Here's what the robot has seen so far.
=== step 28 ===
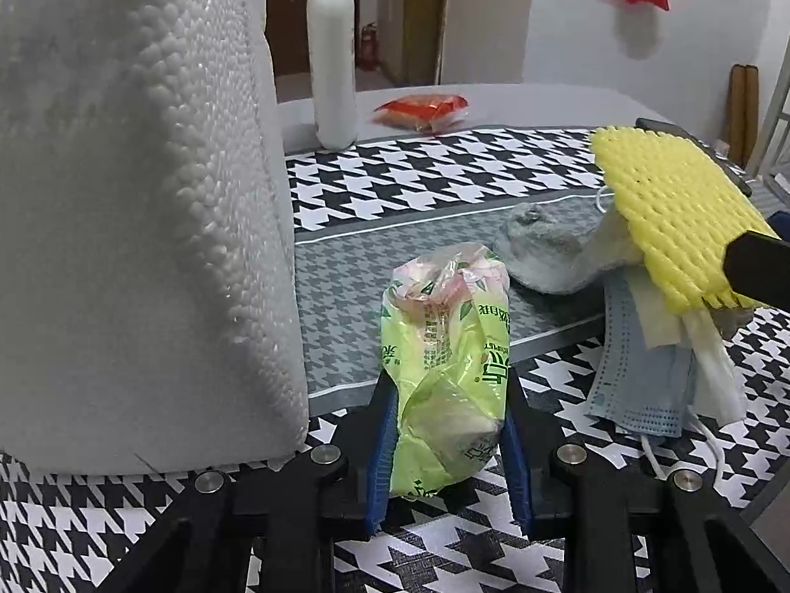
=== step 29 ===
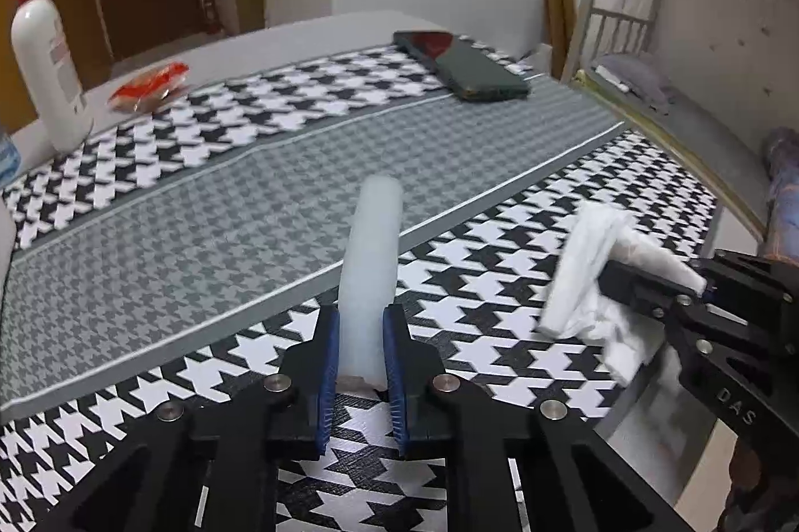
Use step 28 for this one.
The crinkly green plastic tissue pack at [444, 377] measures 3.6 cm across.
